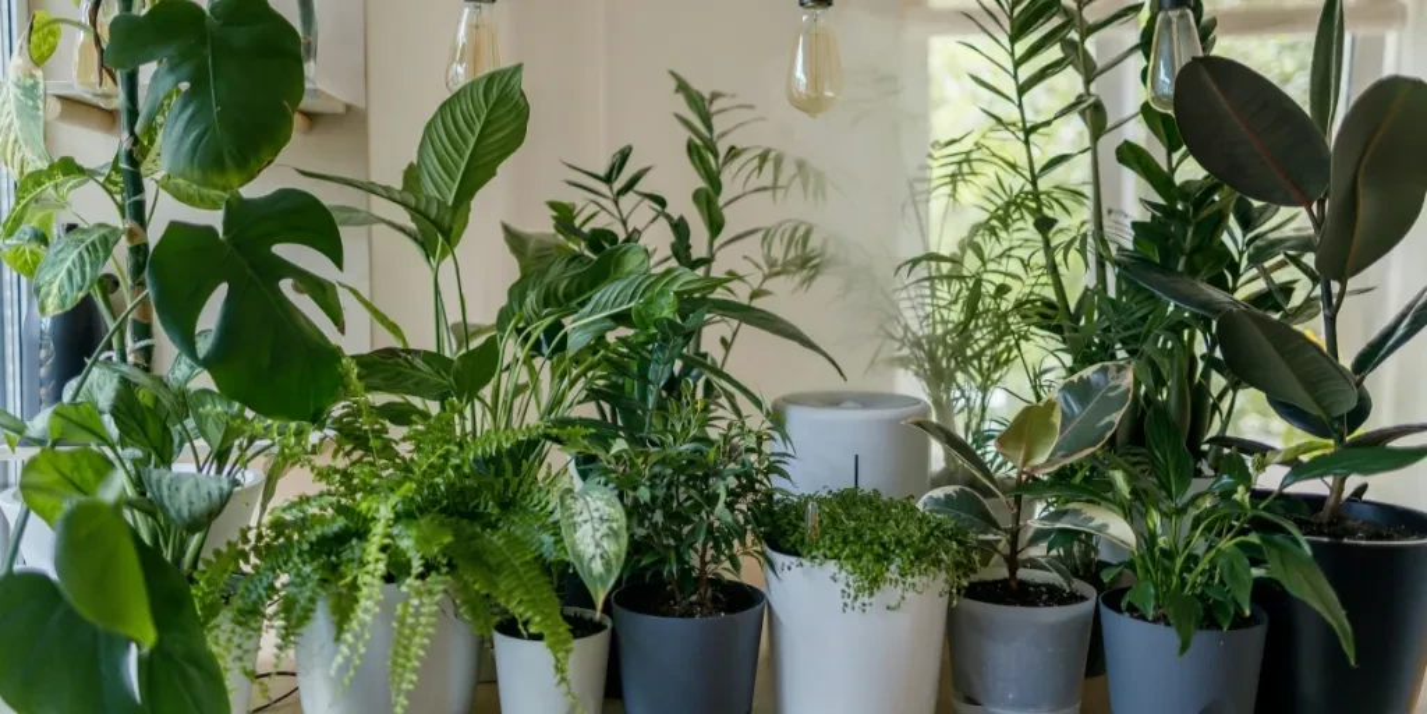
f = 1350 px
[request] How long is the pot rim located at (1121, 591) in reality? Give it in meters.
[reply] 0.17 metres
